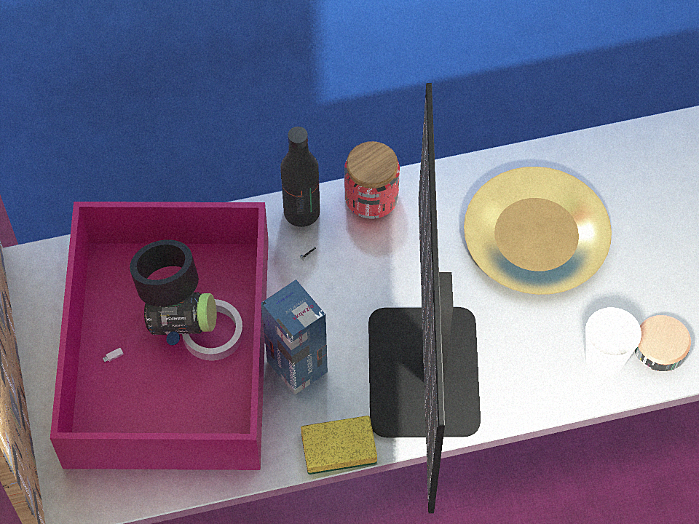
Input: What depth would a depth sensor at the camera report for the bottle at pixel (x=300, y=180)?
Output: approximately 2.59 meters
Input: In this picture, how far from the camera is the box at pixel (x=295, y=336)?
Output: approximately 2.40 meters
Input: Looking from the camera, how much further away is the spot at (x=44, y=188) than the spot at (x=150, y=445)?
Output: approximately 0.69 meters
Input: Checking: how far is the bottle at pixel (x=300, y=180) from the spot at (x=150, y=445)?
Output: approximately 0.48 meters
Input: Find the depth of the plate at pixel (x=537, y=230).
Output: approximately 2.71 meters
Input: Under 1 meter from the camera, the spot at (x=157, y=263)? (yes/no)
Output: no
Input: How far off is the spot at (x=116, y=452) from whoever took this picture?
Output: approximately 2.45 meters
